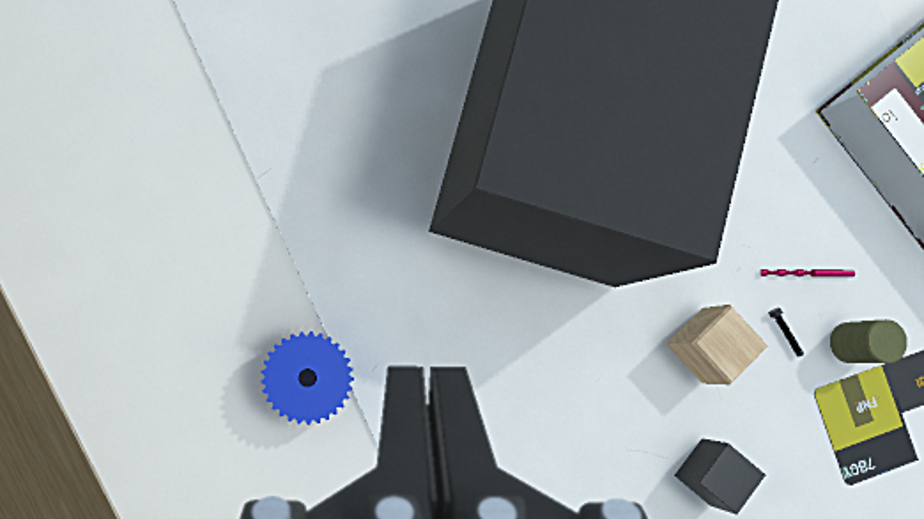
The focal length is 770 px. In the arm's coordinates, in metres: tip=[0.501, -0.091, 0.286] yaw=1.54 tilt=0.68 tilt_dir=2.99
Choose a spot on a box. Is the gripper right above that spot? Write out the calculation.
Box: at (611, 92)
Going straight down, the gripper lands at: (334, 384)
Gap right in the picture ≈ 0.105 m
Gap up in the picture ≈ 0.119 m
Picture right, in the arm's axes = (cos(yaw), sin(yaw)) = (cos(1.54), sin(1.54)) = (0.031, 1.000)
Picture up, in the arm's axes = (-sin(yaw), cos(yaw)) = (-1.000, 0.031)
Move = gap right × picture right + gap up × picture up = 0.105 × (0.031, 1.000) + 0.119 × (-1.000, 0.031) = (-0.116, 0.109) m
Goal = tip + move = (0.501, -0.091) + (-0.116, 0.109) = (0.385, 0.018) m
Distance to move = √((-0.116)² + 0.109²) = 0.159 m
Lined up (within 0.02 m)? 0.159 ≥ 0.02, so no
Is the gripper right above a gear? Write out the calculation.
Gear: at (314, 395)
Going straight down, the gripper lands at: (334, 384)
Gap right in the picture ≈ -0.011 m
Gap up in the picture ≈ -0.005 m
Picture right, in the arm's axes = (cos(yaw), sin(yaw)) = (cos(1.54), sin(1.54)) = (0.031, 1.000)
Picture up, in the arm's axes = (-sin(yaw), cos(yaw)) = (-1.000, 0.031)
Move = gap right × picture right + gap up × picture up = -0.011 × (0.031, 1.000) + (-0.005) × (-1.000, 0.031) = (0.005, -0.011) m
Goal = tip + move = (0.501, -0.091) + (0.005, -0.011) = (0.506, -0.102) m
Distance to move = √(0.005² + (-0.011)²) = 0.012 m
Lined up (within 0.02 m)? 0.012 < 0.02, so yes
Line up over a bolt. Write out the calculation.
Bolt: at (786, 332)
Going straight down, the gripper lands at: (334, 384)
Gap right in the picture ≈ 0.240 m
Gap up in the picture ≈ 0.027 m
Picture right, in the arm's axes = (cos(yaw), sin(yaw)) = (cos(1.54), sin(1.54)) = (0.031, 1.000)
Picture up, in the arm's axes = (-sin(yaw), cos(yaw)) = (-1.000, 0.031)
Move = gap right × picture right + gap up × picture up = 0.240 × (0.031, 1.000) + 0.027 × (-1.000, 0.031) = (-0.020, 0.241) m
Goal = tip + move = (0.501, -0.091) + (-0.020, 0.241) = (0.481, 0.150) m
Distance to move = √((-0.020)² + 0.241²) = 0.242 m
Already lined up (within 0.02 m)? 0.242 ≥ 0.02, so no
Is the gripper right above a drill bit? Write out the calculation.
Drill bit: at (813, 273)
Going straight down, the gripper lands at: (334, 384)
Gap right in the picture ≈ 0.257 m
Gap up in the picture ≈ 0.059 m
Picture right, in the arm's axes = (cos(yaw), sin(yaw)) = (cos(1.54), sin(1.54)) = (0.031, 1.000)
Picture up, in the arm's axes = (-sin(yaw), cos(yaw)) = (-1.000, 0.031)
Move = gap right × picture right + gap up × picture up = 0.257 × (0.031, 1.000) + 0.059 × (-1.000, 0.031) = (-0.051, 0.259) m
Goal = tip + move = (0.501, -0.091) + (-0.051, 0.259) = (0.450, 0.168) m
Distance to move = √((-0.051)² + 0.259²) = 0.264 m
Lined up (within 0.02 m)? 0.264 ≥ 0.02, so no
